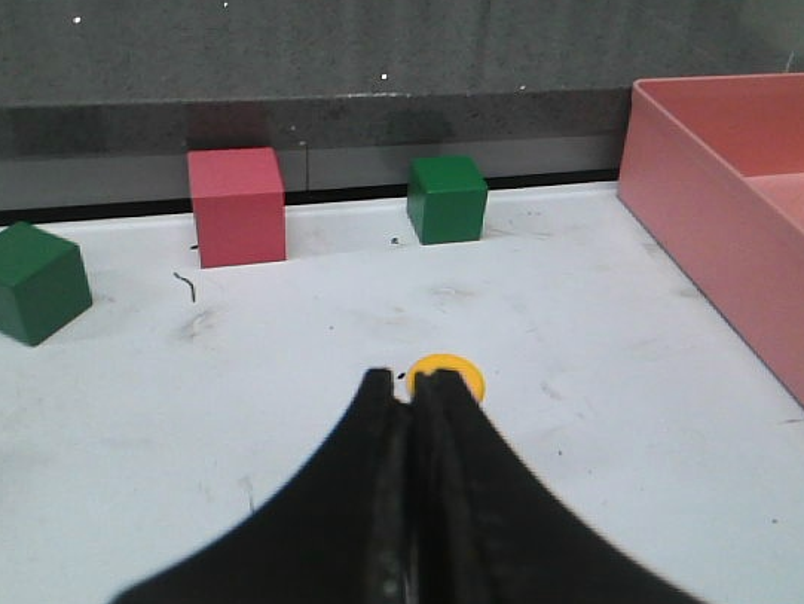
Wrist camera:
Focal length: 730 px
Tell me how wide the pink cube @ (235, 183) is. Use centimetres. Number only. 5.7
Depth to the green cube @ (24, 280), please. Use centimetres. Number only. 41.5
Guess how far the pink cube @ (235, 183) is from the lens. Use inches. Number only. 19.3
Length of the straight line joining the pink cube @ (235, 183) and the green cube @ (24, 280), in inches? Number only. 5.5
